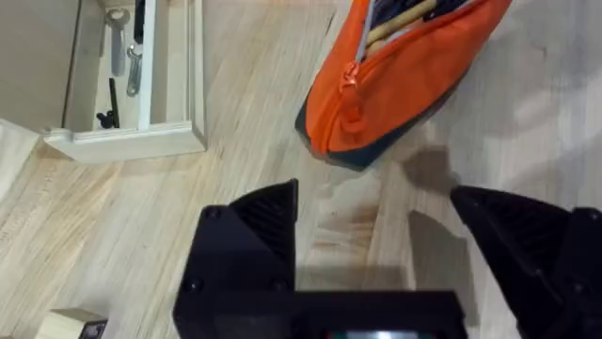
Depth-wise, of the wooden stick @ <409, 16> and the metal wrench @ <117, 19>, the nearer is the wooden stick.
